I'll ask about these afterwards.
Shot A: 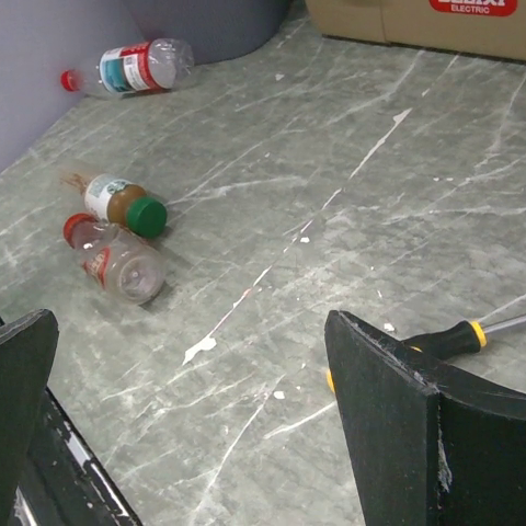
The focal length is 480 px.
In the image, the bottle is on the left.
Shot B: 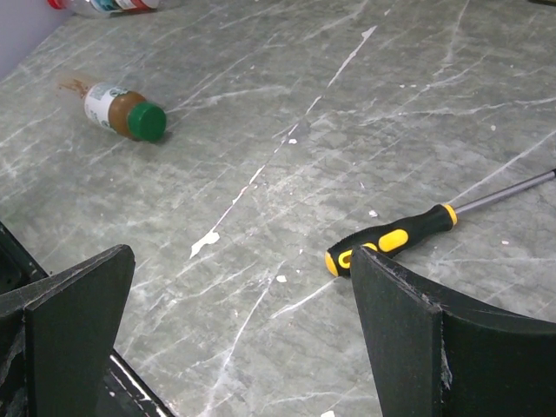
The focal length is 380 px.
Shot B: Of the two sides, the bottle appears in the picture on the left.
